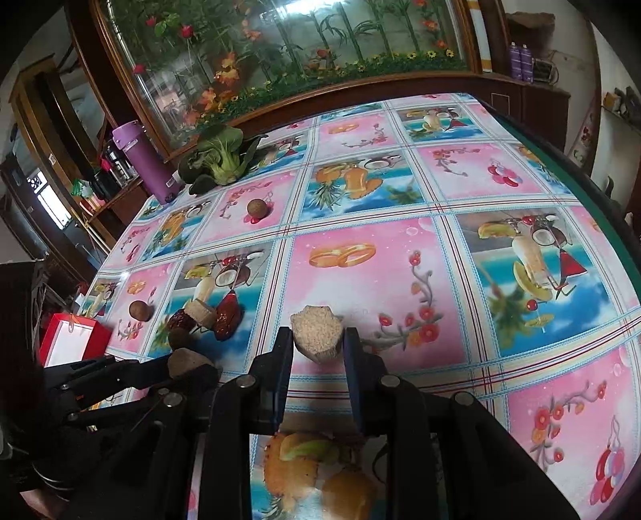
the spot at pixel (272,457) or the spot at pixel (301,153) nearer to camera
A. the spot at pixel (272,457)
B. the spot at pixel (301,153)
A
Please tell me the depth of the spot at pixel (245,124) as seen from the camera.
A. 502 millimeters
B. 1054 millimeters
B
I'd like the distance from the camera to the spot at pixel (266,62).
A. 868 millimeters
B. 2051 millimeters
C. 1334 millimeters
A
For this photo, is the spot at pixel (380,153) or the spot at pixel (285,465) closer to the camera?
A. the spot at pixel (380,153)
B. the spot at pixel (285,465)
B
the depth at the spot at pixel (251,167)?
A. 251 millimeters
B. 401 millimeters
B
